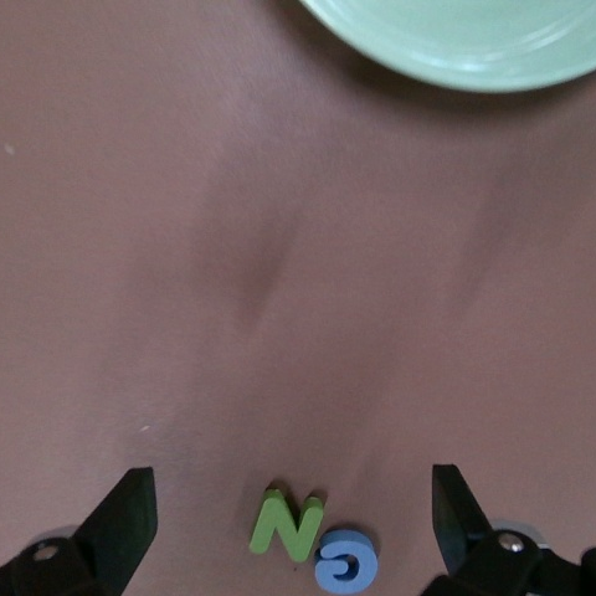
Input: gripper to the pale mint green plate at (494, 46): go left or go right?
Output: Right, no doubt.
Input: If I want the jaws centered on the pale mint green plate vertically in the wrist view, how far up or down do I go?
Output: Roughly 15.6 centimeters up.
